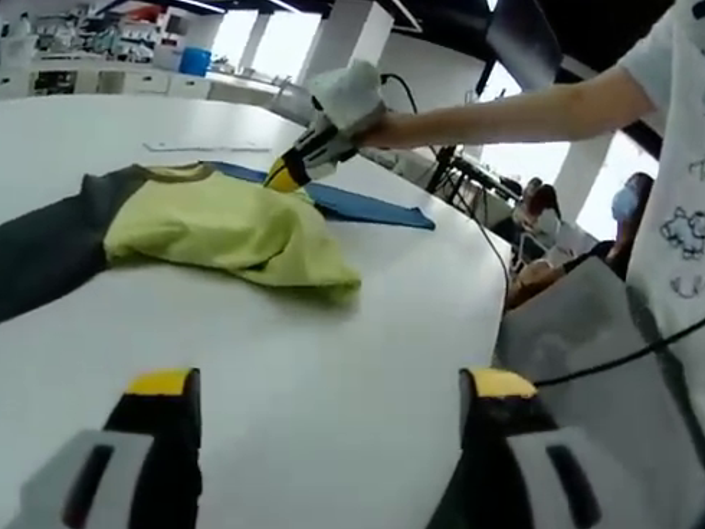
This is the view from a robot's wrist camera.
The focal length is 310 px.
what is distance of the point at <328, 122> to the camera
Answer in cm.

The distance from the camera to the point at <328, 122> is 34.0 centimetres.

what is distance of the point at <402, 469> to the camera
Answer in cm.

The distance from the camera to the point at <402, 469> is 16.7 centimetres.

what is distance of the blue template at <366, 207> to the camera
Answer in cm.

The distance from the camera to the blue template at <366, 207> is 55.0 centimetres.

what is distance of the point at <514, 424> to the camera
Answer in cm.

The distance from the camera to the point at <514, 424> is 7.0 centimetres.

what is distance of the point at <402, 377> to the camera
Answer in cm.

The distance from the camera to the point at <402, 377> is 24.2 centimetres.

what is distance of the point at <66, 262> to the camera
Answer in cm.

The distance from the camera to the point at <66, 262> is 16.3 centimetres.

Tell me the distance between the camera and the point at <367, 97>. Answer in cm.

Measured from the camera, the point at <367, 97> is 29.5 centimetres away.

